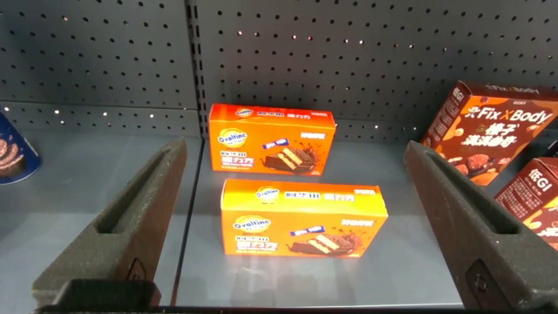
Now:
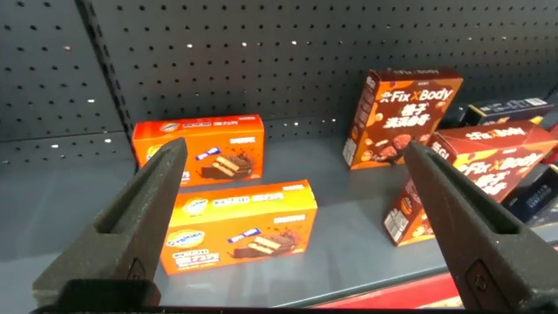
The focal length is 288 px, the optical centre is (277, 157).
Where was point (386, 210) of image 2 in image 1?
hidden
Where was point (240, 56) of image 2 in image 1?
[322, 50]
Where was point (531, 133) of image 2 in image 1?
out of view
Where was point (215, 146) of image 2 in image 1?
[285, 138]
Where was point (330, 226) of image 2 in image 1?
[389, 237]
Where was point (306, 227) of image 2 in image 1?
[370, 233]
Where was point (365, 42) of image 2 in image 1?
[456, 50]
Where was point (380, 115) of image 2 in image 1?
[461, 130]
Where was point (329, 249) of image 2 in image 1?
[385, 261]
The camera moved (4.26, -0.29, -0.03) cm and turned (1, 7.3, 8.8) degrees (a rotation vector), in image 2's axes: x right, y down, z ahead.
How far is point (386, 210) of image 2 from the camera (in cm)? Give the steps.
Match in image 1: hidden, so can't triangulate
Depth by eye: about 44.8 cm
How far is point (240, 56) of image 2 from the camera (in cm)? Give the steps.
Match in image 1: (322, 50)
Lens distortion: small
With the camera's turn undone = (322, 50) rotated by (-1, -7.3, -8.8) degrees = (269, 54)
Parallax in x = 269 - 240 = 29 px
Pixels from centre = 269 - 277 = -8 px
Depth = (focal length * move right - pixels from centre * move ahead) / parallax = (288 * 4.26 - (-8) * (-0.03)) / 29 = (1226.88 - 0.24) / 29 = 1226.64 / 29 = 42.3 cm
